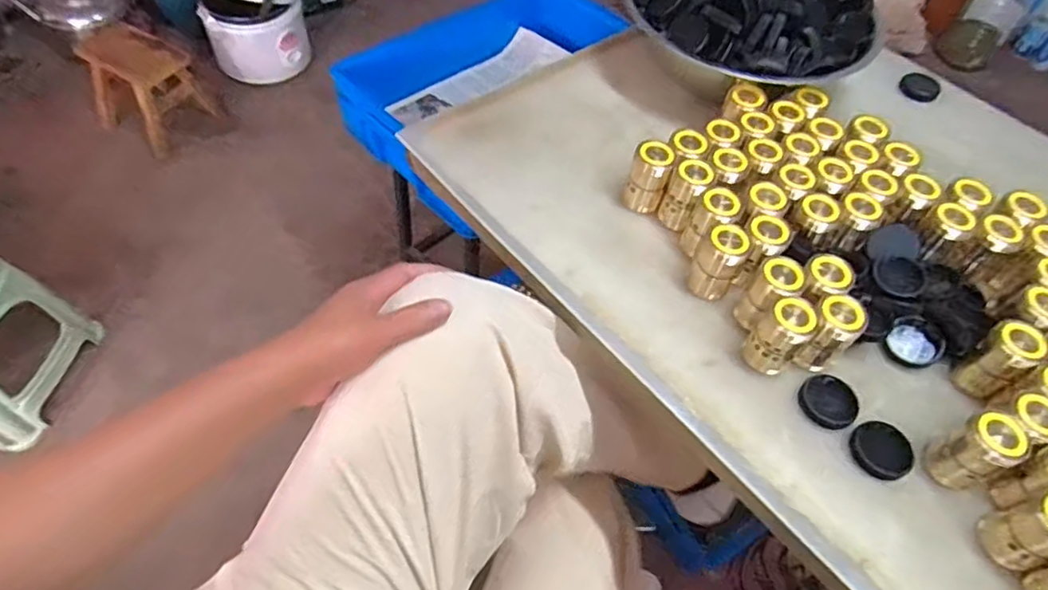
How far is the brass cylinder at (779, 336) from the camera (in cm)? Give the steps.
Edge pixels: (808, 302), (750, 368)
True size ≈ 7.0 cm
Size in pixels = sqrt((808 - 750)^2 + (368 - 302)^2) = 88 px
Focal length ≈ 620 px
Depth = focal length * true size / size in pixels = 620 * 7.0 / 88 = 49.3 cm
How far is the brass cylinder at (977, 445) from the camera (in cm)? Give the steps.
Edge pixels: (928, 475), (1022, 427)
True size ≈ 7.7 cm
Size in pixels = sqrt((1022 - 928)^2 + (475 - 427)^2) = 106 px
Depth = focal length * true size / size in pixels = 620 * 7.7 / 106 = 45.0 cm
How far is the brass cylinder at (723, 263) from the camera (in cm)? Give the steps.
Edge pixels: (738, 225), (696, 296)
True size ≈ 7.1 cm
Size in pixels = sqrt((738 - 696)^2 + (296 - 225)^2) = 82 px
Depth = focal length * true size / size in pixels = 620 * 7.1 / 82 = 53.7 cm
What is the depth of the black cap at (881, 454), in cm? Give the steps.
Edge pixels: (849, 450), (913, 451)
True size ≈ 4.9 cm
Size in pixels = sqrt((913 - 849)^2 + (451 - 450)^2) = 64 px
Depth = focal length * true size / size in pixels = 620 * 4.9 / 64 = 47.5 cm
